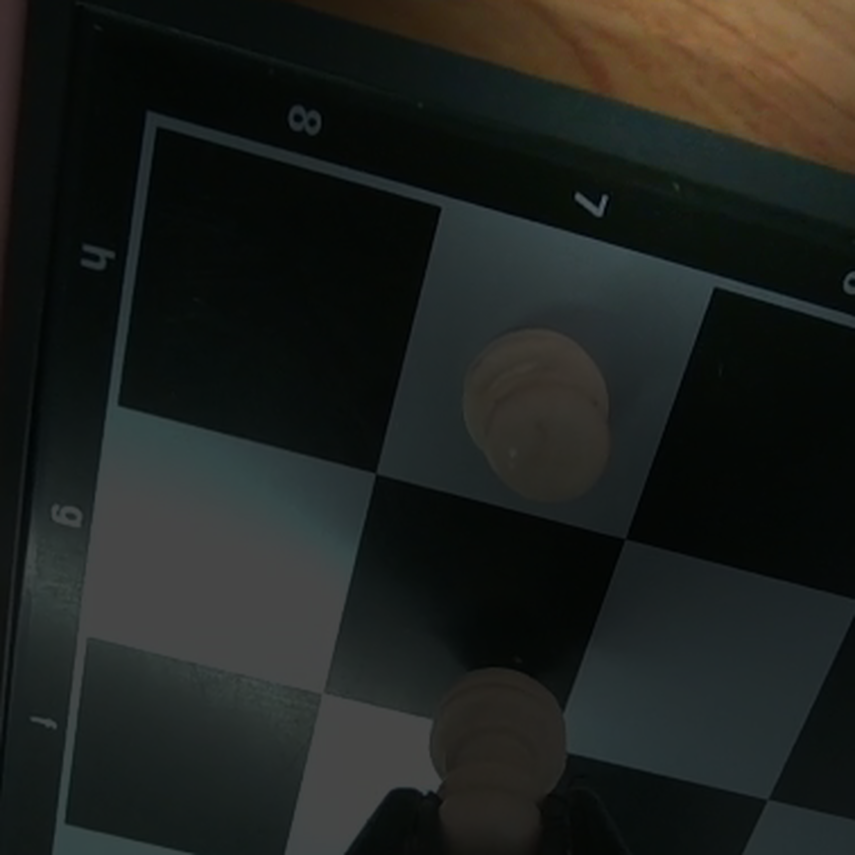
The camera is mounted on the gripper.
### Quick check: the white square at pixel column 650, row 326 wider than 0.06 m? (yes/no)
no

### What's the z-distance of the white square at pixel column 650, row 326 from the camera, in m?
Somewhere near 0.101 m.

